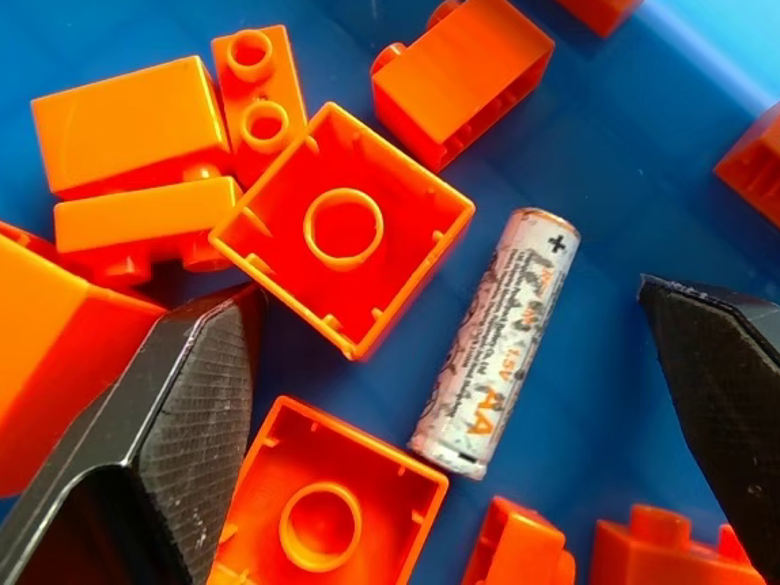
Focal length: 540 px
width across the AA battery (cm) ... 1.4
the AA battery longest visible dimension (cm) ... 5.0
